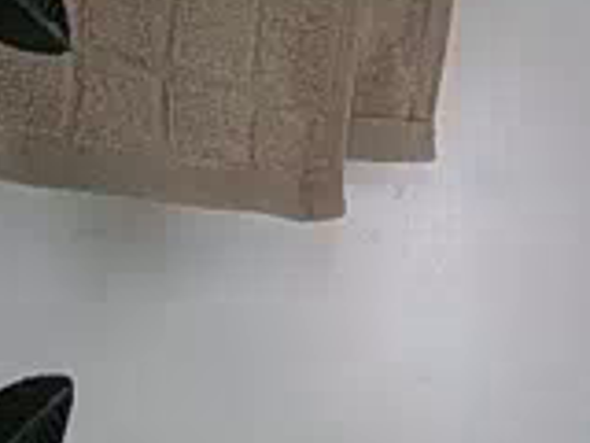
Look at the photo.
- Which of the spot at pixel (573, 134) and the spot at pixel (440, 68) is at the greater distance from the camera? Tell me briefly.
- I'd go with the spot at pixel (573, 134).
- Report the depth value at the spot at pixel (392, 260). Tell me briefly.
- The depth is 30.4 cm.
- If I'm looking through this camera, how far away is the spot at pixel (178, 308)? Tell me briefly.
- 27.5 cm.
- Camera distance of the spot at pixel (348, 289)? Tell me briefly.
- Approximately 29.9 cm.
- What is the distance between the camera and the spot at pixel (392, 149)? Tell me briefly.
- Depth: 27.4 cm.
